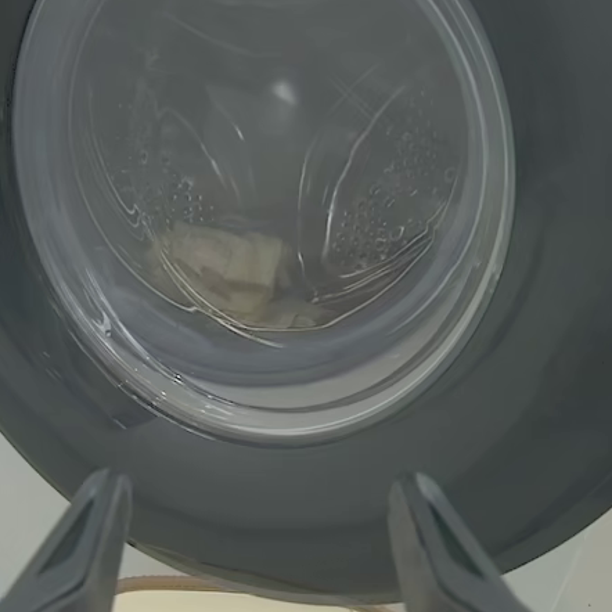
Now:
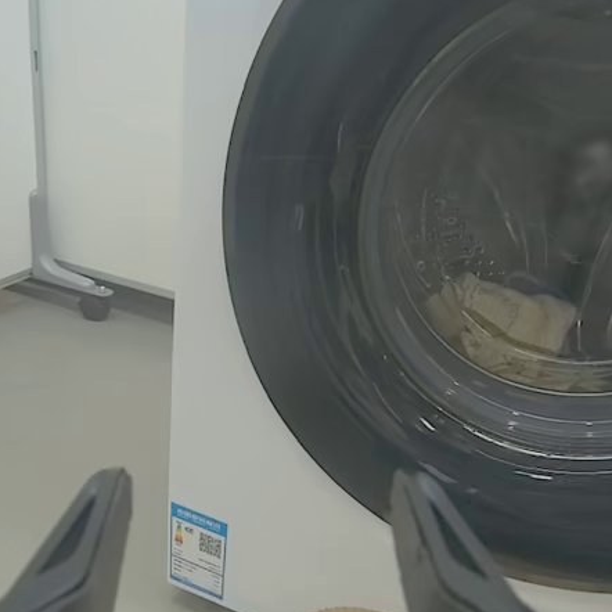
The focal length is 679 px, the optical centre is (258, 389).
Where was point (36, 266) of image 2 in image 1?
out of view
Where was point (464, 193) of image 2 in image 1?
[150, 137]
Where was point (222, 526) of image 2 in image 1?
out of view
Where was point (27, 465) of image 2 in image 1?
out of view
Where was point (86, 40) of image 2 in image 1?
out of view
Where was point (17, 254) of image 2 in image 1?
out of view
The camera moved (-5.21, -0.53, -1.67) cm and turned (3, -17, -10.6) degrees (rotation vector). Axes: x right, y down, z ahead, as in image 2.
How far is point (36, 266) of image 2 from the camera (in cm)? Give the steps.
Same point in image 1: out of view, so can't triangulate
Depth ≈ 152.5 cm
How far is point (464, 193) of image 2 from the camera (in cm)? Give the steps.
Same point in image 1: (150, 137)
Lens distortion: small
Without the rotation = (150, 137) rotated by (-3, 17, 10.6) degrees = (397, 178)
Parallax in x = 397 − 464 = -67 px
Pixels from centre = 397 − 258 = 139 px
Depth = (focal length × move right − pixels from centre × move ahead) ÷ parallax = (679 × (-5.21) − 139 × (-1.67)) ÷ (-67) = (-3537.59 − (-232.13)) ÷ (-67) = -3305.46 ÷ (-67) = 49.3 cm
